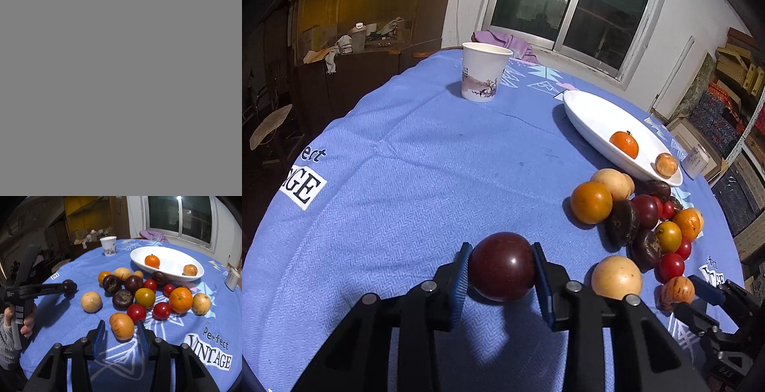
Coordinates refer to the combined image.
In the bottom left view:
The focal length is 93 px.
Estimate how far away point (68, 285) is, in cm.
18.6
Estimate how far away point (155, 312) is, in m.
0.14
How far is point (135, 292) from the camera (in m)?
0.18
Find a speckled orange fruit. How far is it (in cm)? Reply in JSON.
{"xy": [122, 325], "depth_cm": 11.3}
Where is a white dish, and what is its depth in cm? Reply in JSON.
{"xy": [174, 274], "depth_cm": 17.3}
